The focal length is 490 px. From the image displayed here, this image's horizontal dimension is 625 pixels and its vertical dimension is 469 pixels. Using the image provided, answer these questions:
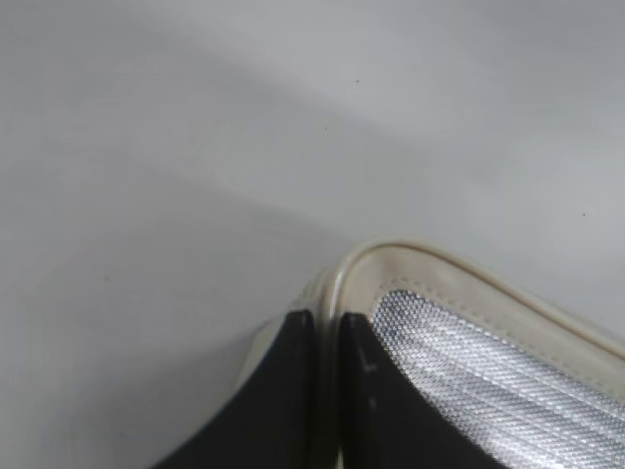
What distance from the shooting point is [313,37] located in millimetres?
294

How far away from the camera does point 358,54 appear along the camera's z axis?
29.6cm

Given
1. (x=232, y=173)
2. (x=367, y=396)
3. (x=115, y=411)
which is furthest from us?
(x=232, y=173)

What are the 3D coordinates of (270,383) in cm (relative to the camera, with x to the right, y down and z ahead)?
(-0.7, 2.6, 8.6)

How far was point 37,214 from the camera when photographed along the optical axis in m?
0.243

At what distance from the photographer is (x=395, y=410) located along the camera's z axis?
78 millimetres

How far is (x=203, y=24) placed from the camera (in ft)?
0.931

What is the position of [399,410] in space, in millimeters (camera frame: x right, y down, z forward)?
(14, 27, 78)

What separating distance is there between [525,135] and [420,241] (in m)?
0.101

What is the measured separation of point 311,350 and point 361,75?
0.227 m

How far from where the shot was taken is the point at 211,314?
24.5 cm

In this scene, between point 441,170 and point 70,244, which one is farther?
point 441,170

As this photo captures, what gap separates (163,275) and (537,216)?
0.213 m

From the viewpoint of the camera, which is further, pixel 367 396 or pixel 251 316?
pixel 251 316

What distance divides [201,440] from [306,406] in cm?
2.6

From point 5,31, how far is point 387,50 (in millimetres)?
215

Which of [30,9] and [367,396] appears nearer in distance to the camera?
[367,396]

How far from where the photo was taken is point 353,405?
0.286ft

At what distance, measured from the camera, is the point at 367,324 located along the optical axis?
0.111 metres

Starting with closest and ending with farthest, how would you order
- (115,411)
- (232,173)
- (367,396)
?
1. (367,396)
2. (115,411)
3. (232,173)

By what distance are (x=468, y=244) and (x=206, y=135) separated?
0.519ft

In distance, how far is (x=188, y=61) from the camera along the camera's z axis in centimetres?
27.7

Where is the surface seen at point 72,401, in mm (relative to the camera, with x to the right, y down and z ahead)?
(-108, 75, 226)
